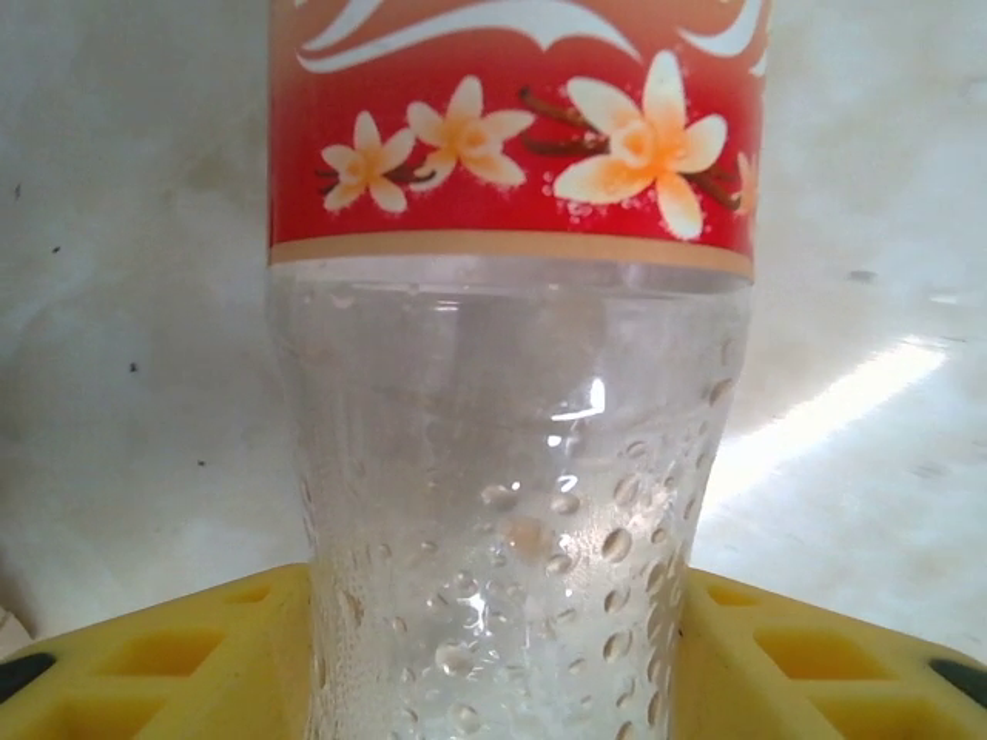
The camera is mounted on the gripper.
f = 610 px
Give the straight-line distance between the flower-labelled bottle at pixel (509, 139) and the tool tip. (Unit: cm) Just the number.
6.7
